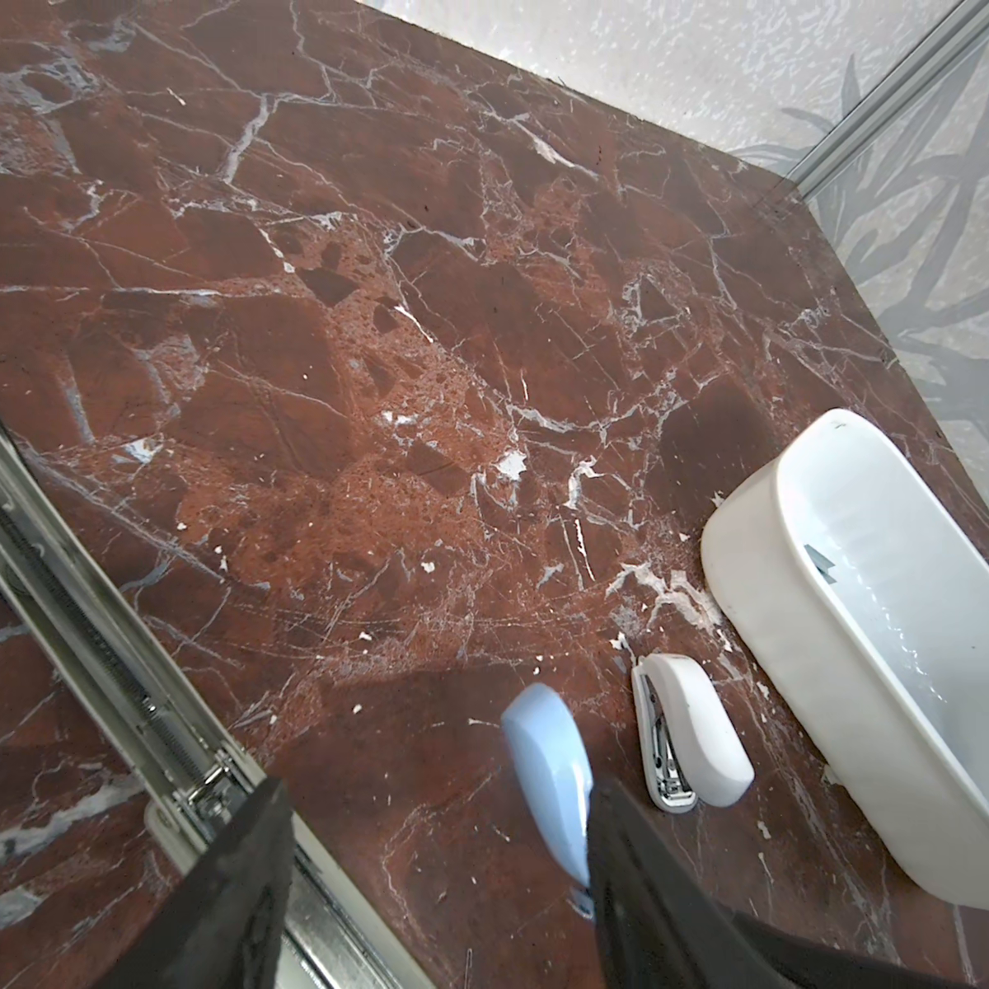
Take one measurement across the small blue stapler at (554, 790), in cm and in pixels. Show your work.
Real span ≈ 2.3 cm
Opposite edges: (526, 800), (591, 778)
Span in the image = √((591 - 526)² + (800 - 778)²) = 69 px
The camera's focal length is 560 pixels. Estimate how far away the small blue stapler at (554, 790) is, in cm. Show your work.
Depth = focal length · real span / span in the image = 560 · 2.3 / 69 = 18.7 cm
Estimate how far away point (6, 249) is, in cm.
22.3
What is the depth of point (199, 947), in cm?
6.2
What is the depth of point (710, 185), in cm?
57.2
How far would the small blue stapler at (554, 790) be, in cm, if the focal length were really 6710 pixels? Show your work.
Depth = focal length · real span / span in the image = 6710 · 2.3 / 69 = 223.7 cm
